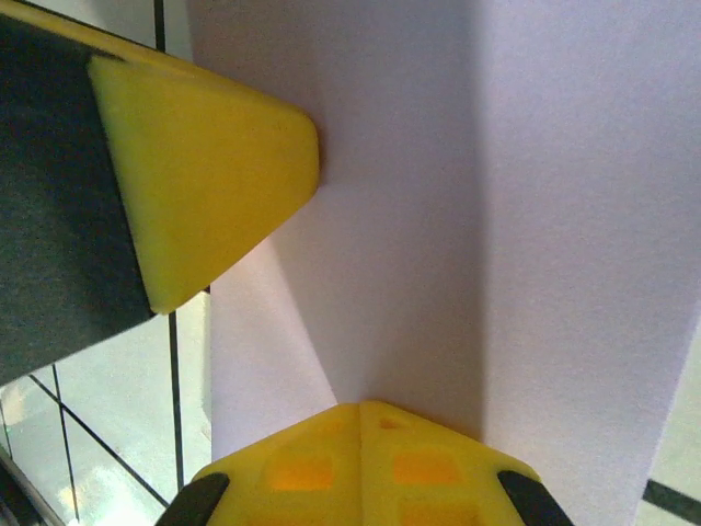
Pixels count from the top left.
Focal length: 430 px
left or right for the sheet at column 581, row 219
Right.
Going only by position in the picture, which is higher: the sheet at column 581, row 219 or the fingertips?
The sheet at column 581, row 219.
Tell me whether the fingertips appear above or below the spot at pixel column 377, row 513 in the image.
Above.
